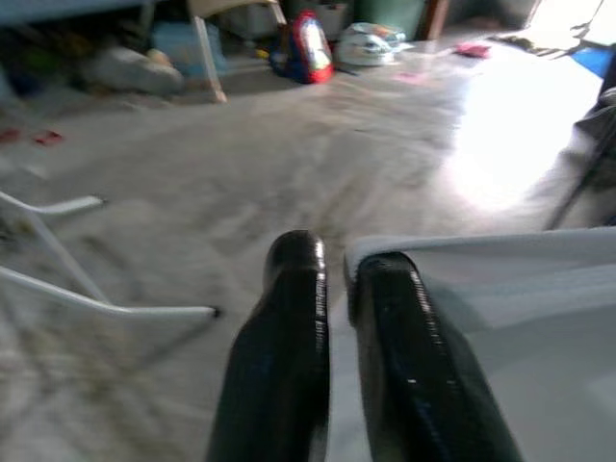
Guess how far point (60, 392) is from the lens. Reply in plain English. The camera is 30.7 inches from point (60, 392).
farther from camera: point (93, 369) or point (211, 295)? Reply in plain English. Point (211, 295), it's more distant.
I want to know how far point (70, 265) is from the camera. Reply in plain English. Maybe 33.7 inches.
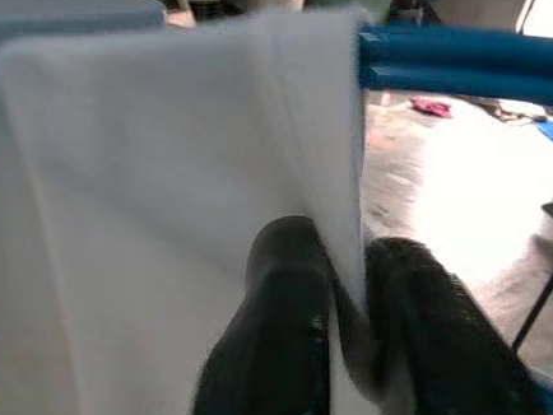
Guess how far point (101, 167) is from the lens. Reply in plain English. The camera is 4.6 inches from point (101, 167).
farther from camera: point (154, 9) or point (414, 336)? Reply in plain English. Point (154, 9), it's more distant.
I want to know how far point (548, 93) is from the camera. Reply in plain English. Maybe 2.5 inches.
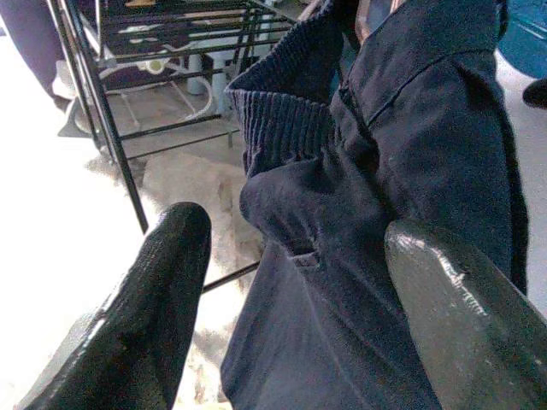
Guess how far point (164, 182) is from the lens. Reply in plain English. The camera is 41.4 inches from point (164, 182).
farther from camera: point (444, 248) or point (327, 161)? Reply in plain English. Point (327, 161), it's more distant.
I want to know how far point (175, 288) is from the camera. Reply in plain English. Maybe 2.7 inches.
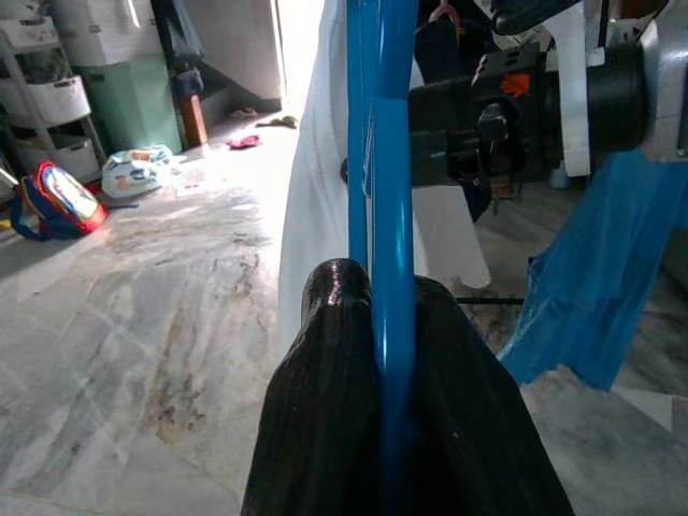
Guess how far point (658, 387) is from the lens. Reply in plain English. The camera is 40.1 inches from point (658, 387).
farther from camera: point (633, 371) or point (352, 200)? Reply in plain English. Point (633, 371), it's more distant.
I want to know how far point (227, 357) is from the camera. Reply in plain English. Maybe 44.4 inches.
